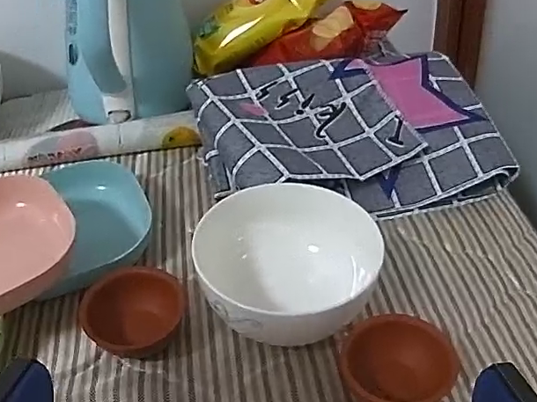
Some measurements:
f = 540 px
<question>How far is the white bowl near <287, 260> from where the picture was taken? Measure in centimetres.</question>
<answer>38.5 centimetres.</answer>
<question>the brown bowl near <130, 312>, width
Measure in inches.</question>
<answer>2.6 inches.</answer>
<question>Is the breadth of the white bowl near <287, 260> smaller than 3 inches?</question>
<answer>No.</answer>
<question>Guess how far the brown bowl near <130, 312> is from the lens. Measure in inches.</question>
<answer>14.4 inches.</answer>
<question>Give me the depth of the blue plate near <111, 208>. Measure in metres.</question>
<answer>0.456 metres.</answer>
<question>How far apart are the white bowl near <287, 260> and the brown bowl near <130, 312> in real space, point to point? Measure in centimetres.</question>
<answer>11.6 centimetres.</answer>
